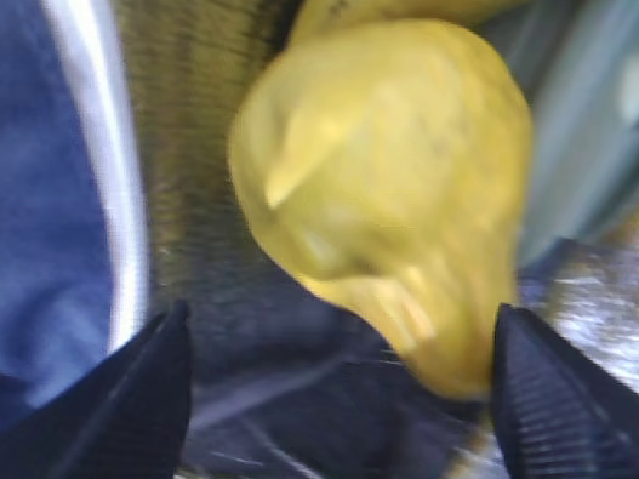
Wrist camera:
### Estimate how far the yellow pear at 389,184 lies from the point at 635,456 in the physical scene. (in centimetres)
5.8

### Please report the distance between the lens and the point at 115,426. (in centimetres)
8.6

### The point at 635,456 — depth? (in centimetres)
6.9

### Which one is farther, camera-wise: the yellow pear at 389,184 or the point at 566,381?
yellow pear at 389,184

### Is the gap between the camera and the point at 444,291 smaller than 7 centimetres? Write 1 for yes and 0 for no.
0

